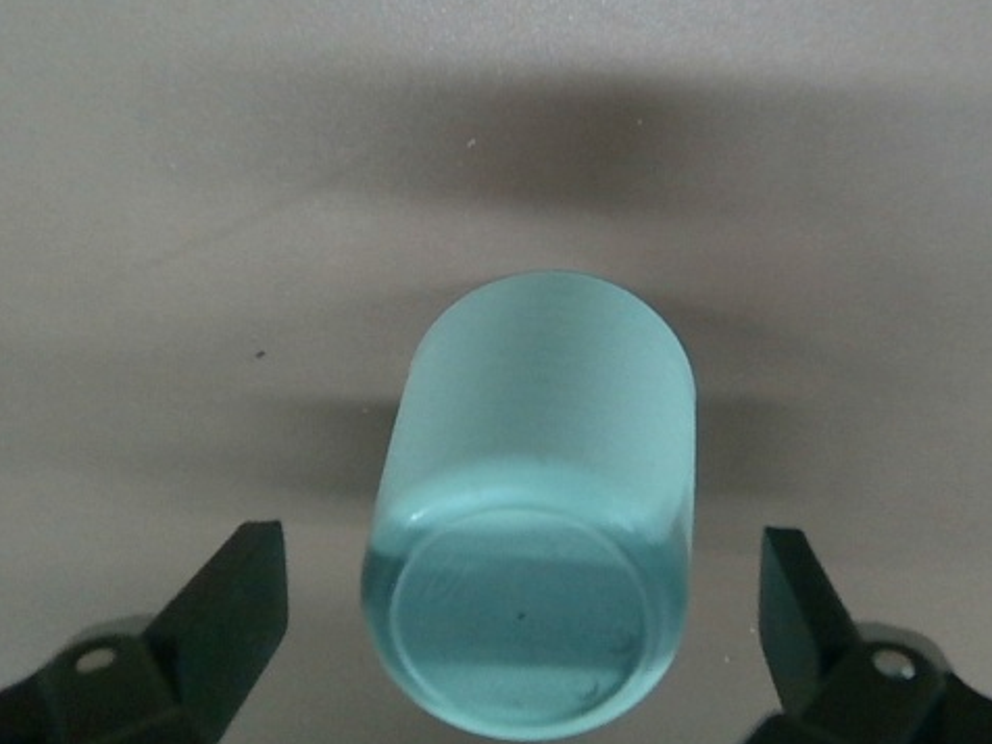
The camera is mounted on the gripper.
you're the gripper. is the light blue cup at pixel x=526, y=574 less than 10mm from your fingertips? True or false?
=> False.
